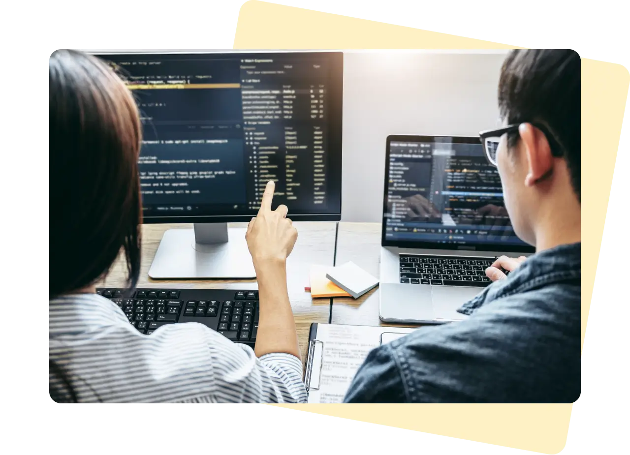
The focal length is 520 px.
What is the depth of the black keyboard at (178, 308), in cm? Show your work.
Edges: (97, 293), (259, 308)
Real span: about 30.3 cm
Span in the image = sqrt((259 - 97)^2 + (308 - 293)^2) = 163 px
Distance from the camera = focal length * real span / span in the image = 520 * 30.3 / 163 = 96.7 cm
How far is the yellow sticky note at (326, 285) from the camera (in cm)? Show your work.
Edges: (311, 295), (351, 295)
Real span: about 8.2 cm
Span in the image = 351 - 311 = 40 px
Distance from the camera = focal length * real span / span in the image = 520 * 8.2 / 40 = 106.6 cm
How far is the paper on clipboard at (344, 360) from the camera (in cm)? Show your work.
Edges: (310, 330), (414, 330)
Real span: about 18.3 cm
Span in the image = 414 - 310 = 104 px
Distance from the camera = focal length * real span / span in the image = 520 * 18.3 / 104 = 91.5 cm
